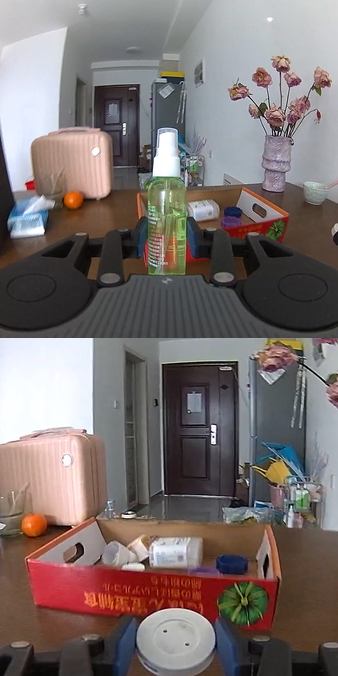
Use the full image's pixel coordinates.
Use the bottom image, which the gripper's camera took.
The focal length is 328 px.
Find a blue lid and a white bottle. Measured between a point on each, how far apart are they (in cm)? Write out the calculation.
Blue lid: pixel (230, 564), depth ≈ 52.0 cm
White bottle: pixel (175, 551), depth ≈ 52.0 cm
Difference across the image ≈ 9.0 cm
Depth difference = 52.0 - 52.0 = 0.0 cm
Straight-line distance = sqrt(difference across the image^2 + depth difference^2) = sqrt(9.0^2 + 0.0^2) = 9.0 cm
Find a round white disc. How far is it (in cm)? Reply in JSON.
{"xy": [175, 643], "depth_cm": 12.7}
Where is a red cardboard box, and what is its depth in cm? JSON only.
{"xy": [153, 595], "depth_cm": 37.8}
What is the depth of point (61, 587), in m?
0.402
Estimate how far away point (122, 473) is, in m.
3.704
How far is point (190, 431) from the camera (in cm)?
481.9
